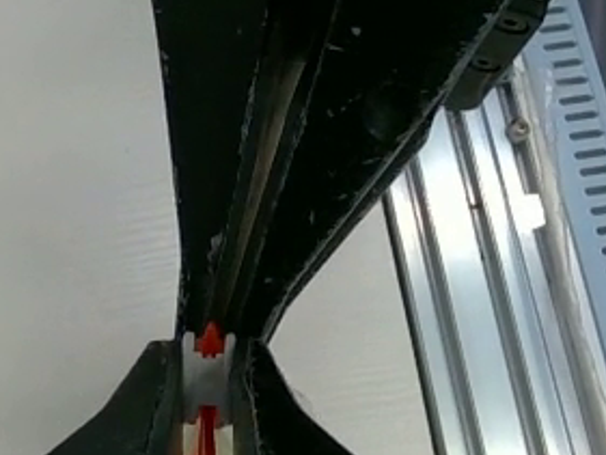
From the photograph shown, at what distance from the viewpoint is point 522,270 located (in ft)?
1.469

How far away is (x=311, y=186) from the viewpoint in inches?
5.14

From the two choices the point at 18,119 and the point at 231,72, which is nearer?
the point at 231,72

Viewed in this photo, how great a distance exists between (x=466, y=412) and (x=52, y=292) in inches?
8.50

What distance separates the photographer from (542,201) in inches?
18.08

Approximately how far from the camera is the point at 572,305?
17.31 inches

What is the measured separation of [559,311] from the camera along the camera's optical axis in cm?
44.3

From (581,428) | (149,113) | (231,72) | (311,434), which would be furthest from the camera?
(149,113)

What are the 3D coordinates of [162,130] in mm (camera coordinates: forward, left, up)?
(453, 76, 52)

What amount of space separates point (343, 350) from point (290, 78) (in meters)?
0.314

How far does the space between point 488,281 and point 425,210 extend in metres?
0.049

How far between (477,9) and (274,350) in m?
0.331

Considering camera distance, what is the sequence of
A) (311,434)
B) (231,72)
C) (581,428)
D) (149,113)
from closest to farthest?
(311,434), (231,72), (581,428), (149,113)

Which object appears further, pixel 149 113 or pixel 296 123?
pixel 149 113

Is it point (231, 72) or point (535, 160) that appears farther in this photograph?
point (535, 160)

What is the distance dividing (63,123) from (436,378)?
237mm

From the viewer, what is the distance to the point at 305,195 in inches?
5.17

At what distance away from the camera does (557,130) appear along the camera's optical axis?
0.471 m

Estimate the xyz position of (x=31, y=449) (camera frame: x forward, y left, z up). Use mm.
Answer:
(397, 133, -109)

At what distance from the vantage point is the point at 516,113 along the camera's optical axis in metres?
0.473

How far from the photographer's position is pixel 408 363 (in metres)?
0.428

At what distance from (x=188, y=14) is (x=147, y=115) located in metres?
0.345

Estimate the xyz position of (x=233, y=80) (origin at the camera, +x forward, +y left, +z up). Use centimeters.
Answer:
(12.4, 1.0, 2.1)
